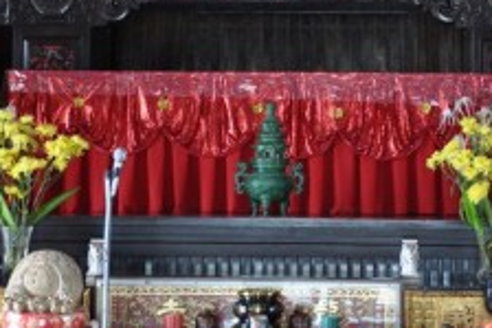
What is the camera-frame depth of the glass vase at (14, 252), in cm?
556.6
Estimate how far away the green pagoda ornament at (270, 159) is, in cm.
596.5
